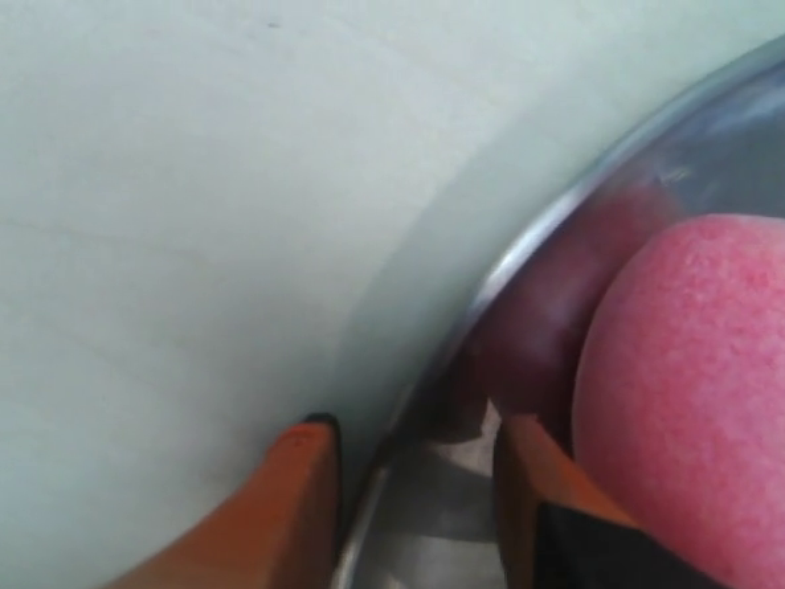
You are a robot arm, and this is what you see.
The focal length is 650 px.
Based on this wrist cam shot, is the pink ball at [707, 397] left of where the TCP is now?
no
